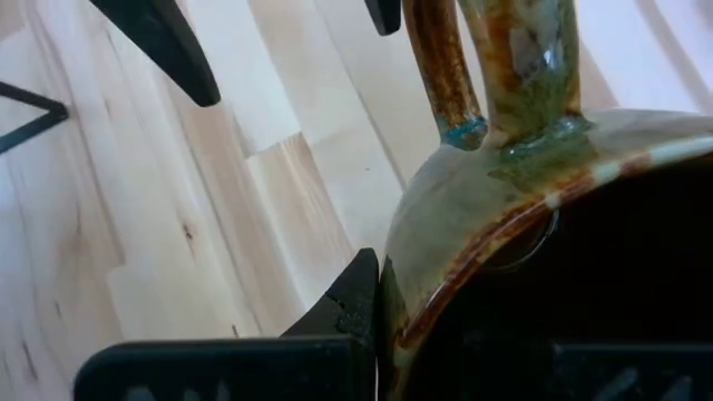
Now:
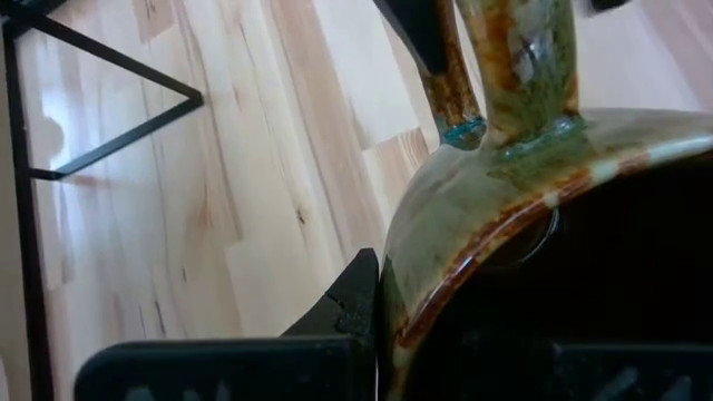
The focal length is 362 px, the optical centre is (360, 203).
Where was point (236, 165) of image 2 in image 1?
[112, 182]
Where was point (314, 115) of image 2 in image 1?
[194, 124]
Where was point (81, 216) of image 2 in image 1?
out of view
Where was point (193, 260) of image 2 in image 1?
[68, 291]
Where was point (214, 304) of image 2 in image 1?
[96, 338]
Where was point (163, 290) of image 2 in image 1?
[32, 331]
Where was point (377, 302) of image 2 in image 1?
on the gripper
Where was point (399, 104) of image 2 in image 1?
[279, 110]
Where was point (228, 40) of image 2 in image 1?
[94, 46]
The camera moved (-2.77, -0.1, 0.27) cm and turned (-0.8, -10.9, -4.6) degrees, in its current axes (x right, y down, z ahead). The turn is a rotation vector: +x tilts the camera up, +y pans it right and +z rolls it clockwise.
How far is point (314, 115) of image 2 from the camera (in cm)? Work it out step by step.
Same point in image 1: (194, 124)
Lens distortion: small
Without the rotation = (194, 124) rotated by (0.8, 10.9, 4.6) degrees = (278, 114)
Disparity in x = 278 - 314 = -36 px
Pixels from centre = 278 - 360 = -82 px
Depth = (focal length * move right - pixels from centre * move ahead) / disparity = (362 * (-2.77) - (-82) * 0.27) / (-36) = (-1002.74 - (-22.14)) / (-36) = -980.6 / (-36) = 27.2 cm
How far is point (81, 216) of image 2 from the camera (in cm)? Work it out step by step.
Same point in image 1: out of view, so can't triangulate
Depth by eye: about 35.9 cm
